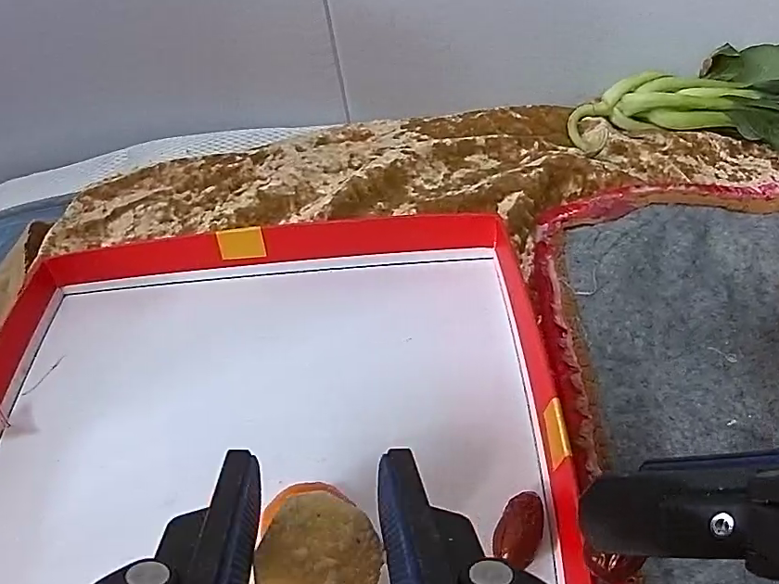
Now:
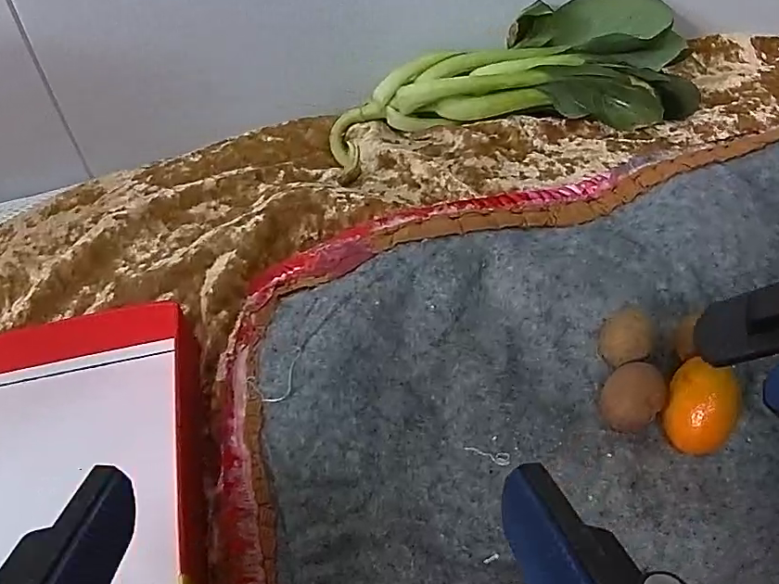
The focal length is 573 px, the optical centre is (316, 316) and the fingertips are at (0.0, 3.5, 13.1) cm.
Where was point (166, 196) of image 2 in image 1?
[445, 144]
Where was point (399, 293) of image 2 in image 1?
[657, 236]
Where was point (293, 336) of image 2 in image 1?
[589, 253]
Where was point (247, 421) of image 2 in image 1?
[564, 307]
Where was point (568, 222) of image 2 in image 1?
[756, 211]
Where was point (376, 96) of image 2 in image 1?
[604, 98]
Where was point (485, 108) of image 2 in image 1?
[686, 121]
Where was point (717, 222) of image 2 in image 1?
out of view
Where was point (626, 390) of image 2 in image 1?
out of view
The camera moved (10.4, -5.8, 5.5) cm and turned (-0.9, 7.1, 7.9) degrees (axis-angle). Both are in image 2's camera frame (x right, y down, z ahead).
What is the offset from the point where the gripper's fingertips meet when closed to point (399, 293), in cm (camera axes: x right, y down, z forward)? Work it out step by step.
Match in image 1: (657, 236)
Lens distortion: too large to triangulate
Estimated depth ≈ 22.2 cm
Right of the camera = (x − centre x) × depth / focal length = (399 − 316) × 22.2 / 573 = 3.2 cm
Down from the camera = (y − centre y) × depth / focal length = (293 − 316) × 22.2 / 573 = -0.9 cm
Offset = (right, down, depth) − fingertips = (3.2, -0.9, 22.2) − (0.0, 3.5, 13.1) = (3.2, -4.4, 9.1) cm
If I closed now, would that point be between the fingertips? no
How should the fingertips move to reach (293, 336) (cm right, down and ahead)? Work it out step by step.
Match in image 1: (589, 253)
Lens distortion: too large to triangulate
Estimated depth ≈ 21.8 cm
Right of the camera = (x − centre x) × depth / focal length = (293 − 316) × 21.8 / 573 = -0.9 cm
Down from the camera = (y − centre y) × depth / focal length = (336 − 316) × 21.8 / 573 = 0.8 cm
Offset = (right, down, depth) − fingertips = (-0.9, 0.8, 21.8) − (0.0, 3.5, 13.1) = (-0.9, -2.7, 8.7) cm
If I closed now, would that point be between the fingertips? no
